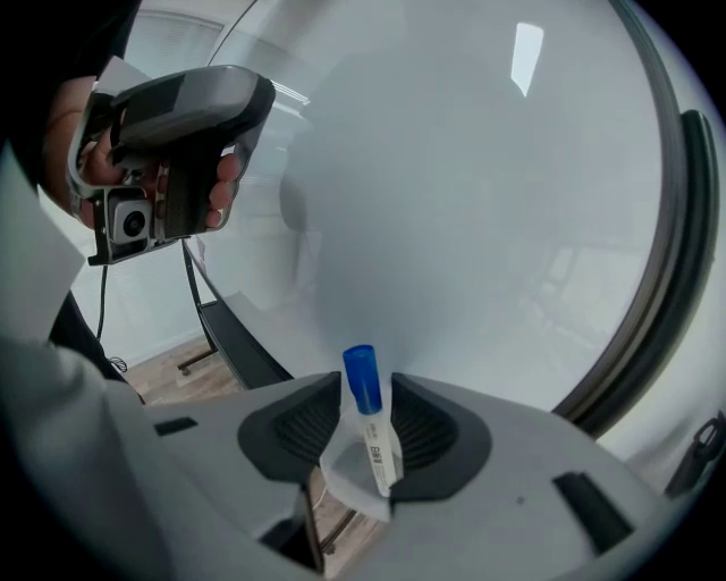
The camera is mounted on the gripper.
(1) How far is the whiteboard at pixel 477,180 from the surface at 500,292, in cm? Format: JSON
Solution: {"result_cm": 5.6}
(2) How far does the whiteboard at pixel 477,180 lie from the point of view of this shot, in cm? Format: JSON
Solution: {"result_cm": 6.6}
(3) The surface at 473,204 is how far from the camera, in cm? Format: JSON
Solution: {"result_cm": 7.0}
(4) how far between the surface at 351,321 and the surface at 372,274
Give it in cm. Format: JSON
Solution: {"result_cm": 4.2}
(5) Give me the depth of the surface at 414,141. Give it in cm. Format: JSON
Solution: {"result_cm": 7.6}
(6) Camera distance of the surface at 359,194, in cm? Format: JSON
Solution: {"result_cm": 10.0}
